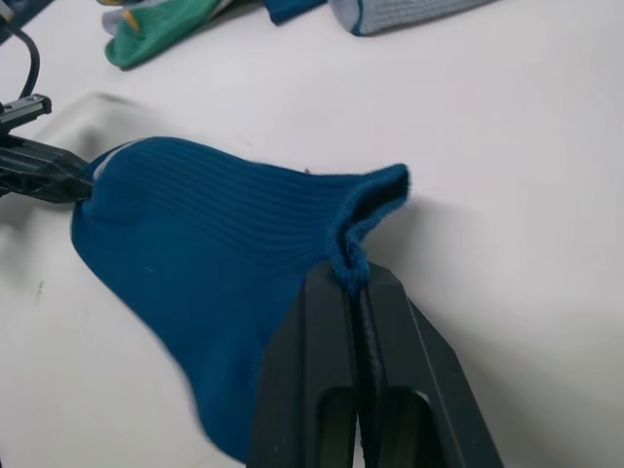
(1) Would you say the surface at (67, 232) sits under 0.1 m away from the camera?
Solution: nope
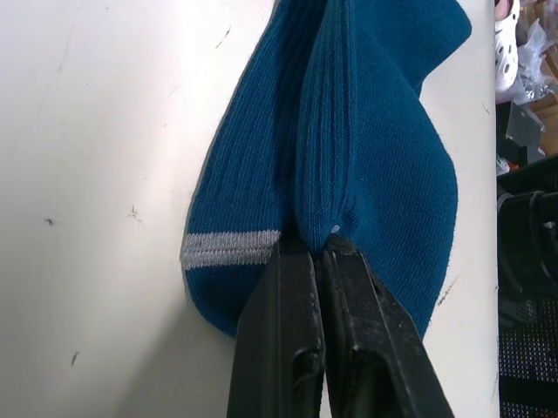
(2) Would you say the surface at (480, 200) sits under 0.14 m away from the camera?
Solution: nope
